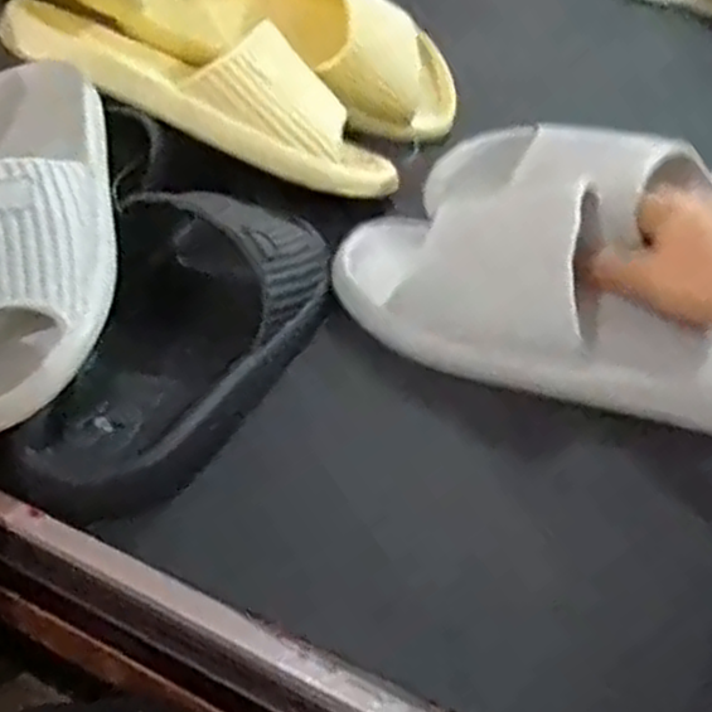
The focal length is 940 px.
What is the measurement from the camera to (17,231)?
442 mm

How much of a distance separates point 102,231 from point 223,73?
18.2 cm

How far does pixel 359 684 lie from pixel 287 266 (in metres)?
0.243

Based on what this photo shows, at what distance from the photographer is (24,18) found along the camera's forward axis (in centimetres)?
61.3

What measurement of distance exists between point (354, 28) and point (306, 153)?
14.2 centimetres

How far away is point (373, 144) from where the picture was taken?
726mm

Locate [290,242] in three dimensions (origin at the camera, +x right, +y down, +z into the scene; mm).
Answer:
(-37, -63, 541)

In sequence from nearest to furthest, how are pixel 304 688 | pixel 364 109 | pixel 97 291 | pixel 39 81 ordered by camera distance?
pixel 304 688 → pixel 97 291 → pixel 39 81 → pixel 364 109

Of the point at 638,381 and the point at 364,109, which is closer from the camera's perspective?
the point at 638,381

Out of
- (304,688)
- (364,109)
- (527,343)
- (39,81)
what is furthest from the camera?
(364,109)

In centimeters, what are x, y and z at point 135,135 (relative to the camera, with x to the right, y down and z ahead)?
(-13.6, -13.5, 59.5)

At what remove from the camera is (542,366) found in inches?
19.77

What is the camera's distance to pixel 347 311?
542 mm

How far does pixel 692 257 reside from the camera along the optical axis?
495 mm

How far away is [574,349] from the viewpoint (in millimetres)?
502

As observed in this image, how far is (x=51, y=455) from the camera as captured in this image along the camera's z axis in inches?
16.17

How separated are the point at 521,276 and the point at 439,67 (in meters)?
0.315

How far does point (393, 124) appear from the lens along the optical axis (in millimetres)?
738

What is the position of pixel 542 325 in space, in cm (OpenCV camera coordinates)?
(10.2, -1.6, 51.3)

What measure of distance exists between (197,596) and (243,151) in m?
0.321

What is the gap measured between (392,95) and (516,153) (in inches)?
6.08

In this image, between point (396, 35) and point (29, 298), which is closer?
point (29, 298)

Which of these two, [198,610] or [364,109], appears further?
[364,109]
